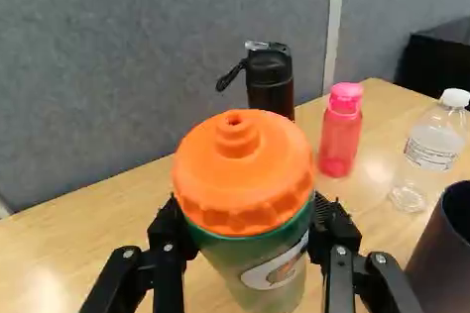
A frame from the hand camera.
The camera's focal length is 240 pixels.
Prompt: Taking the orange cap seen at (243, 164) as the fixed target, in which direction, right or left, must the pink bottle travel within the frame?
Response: left

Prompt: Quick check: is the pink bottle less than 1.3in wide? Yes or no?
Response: no

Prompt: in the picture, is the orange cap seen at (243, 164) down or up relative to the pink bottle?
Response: down

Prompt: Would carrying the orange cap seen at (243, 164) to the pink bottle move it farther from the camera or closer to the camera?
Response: farther

